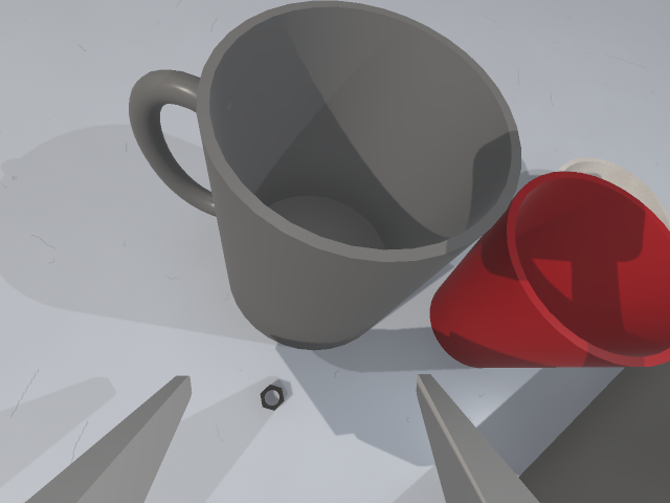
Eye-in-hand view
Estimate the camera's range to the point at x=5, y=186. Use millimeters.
about 189 millimeters

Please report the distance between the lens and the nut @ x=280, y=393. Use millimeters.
about 169 millimeters

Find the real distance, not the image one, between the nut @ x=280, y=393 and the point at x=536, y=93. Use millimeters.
about 290 millimeters

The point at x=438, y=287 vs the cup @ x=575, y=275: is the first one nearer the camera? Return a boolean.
false

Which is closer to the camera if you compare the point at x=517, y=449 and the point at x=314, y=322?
the point at x=314, y=322

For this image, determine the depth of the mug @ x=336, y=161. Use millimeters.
about 187 millimeters

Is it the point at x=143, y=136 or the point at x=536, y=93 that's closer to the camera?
the point at x=143, y=136

